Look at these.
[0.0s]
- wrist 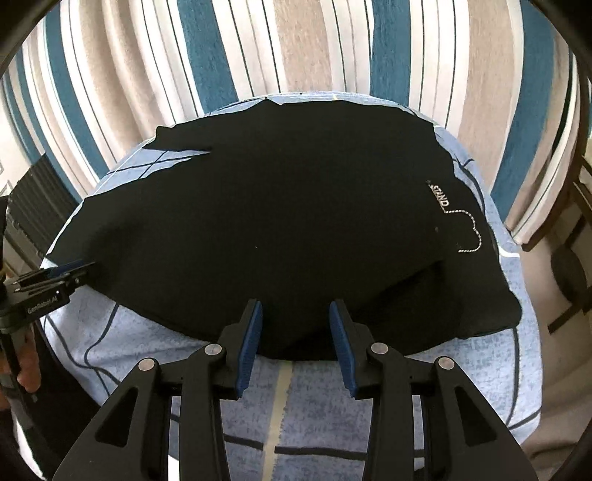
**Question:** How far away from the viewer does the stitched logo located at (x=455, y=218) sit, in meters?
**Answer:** 0.142 m

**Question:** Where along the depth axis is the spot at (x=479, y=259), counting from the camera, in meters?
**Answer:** 0.118 m

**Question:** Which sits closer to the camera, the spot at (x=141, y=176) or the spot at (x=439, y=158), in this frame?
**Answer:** the spot at (x=439, y=158)

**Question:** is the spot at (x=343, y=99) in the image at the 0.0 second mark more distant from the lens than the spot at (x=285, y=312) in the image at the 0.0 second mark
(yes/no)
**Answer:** yes

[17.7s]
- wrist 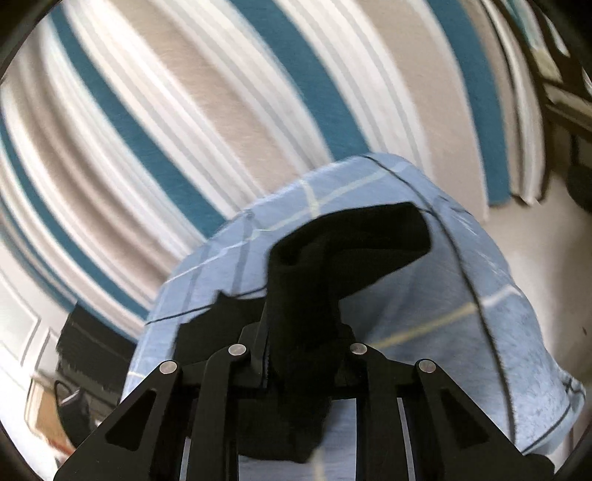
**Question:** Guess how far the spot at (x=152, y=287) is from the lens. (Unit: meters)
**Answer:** 0.761 m

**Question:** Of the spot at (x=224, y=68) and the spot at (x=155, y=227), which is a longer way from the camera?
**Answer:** the spot at (x=155, y=227)

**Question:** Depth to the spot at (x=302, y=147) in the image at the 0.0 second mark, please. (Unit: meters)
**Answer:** 0.245 m

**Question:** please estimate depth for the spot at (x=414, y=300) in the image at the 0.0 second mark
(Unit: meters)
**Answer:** 0.118 m

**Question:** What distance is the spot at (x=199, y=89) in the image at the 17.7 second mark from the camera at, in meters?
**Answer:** 0.393 m

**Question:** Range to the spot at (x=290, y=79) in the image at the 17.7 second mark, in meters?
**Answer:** 0.397 m

